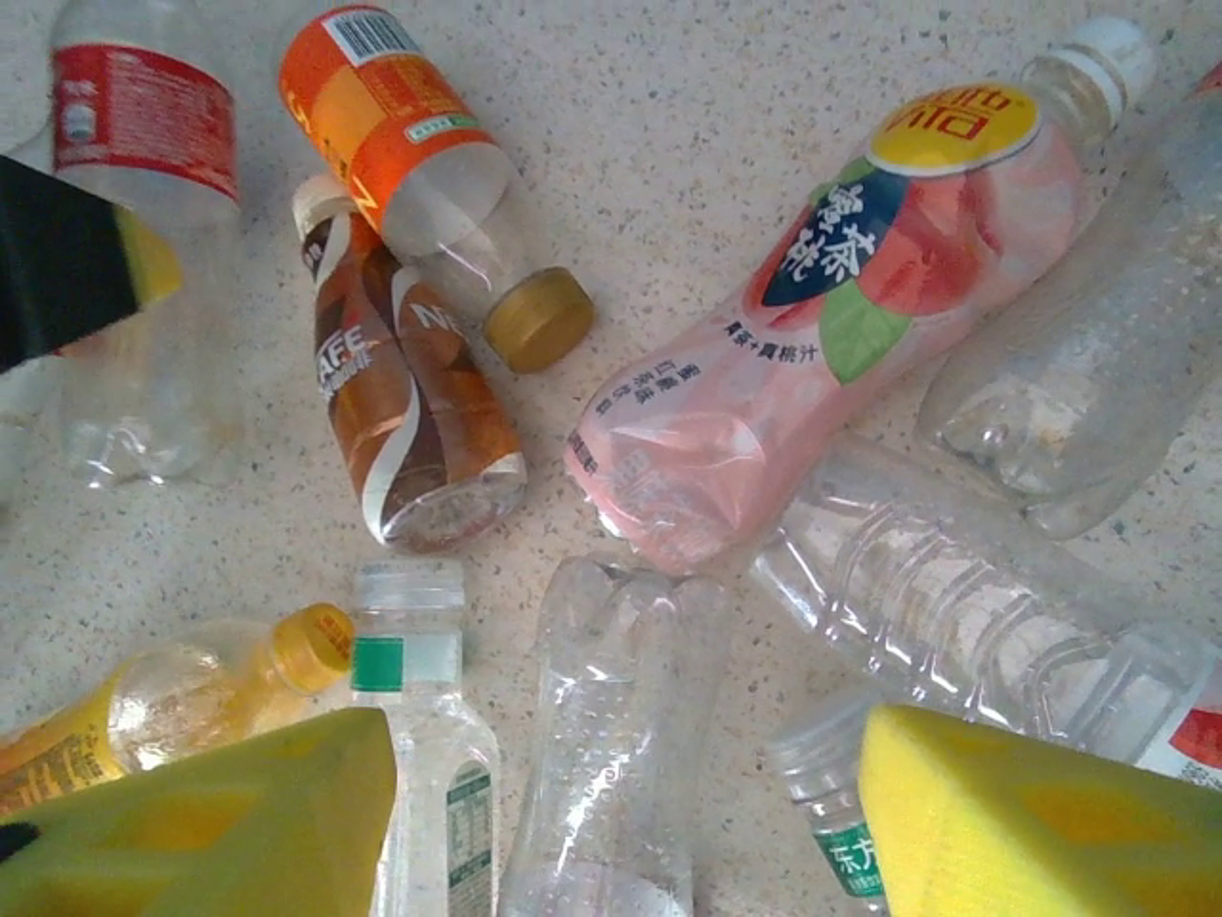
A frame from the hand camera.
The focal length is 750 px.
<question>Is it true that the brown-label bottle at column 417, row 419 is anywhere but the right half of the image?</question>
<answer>Yes</answer>
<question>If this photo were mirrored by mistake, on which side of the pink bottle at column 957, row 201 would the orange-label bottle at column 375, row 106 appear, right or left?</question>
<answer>Right</answer>
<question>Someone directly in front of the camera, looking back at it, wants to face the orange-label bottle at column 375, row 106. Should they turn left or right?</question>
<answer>Right</answer>
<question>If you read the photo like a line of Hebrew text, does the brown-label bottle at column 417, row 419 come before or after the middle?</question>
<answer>After</answer>
